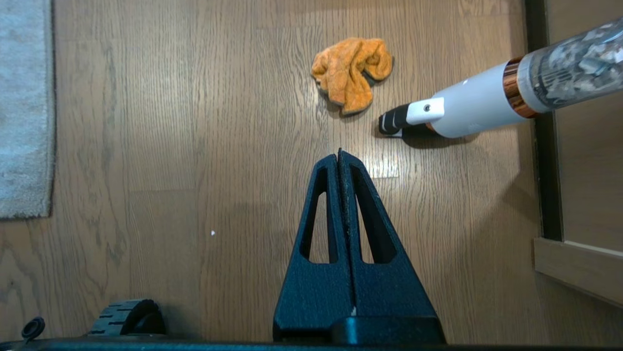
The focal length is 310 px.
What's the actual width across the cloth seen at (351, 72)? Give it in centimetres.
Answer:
13.1 centimetres.
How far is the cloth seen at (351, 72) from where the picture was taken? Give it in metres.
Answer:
0.534 metres.
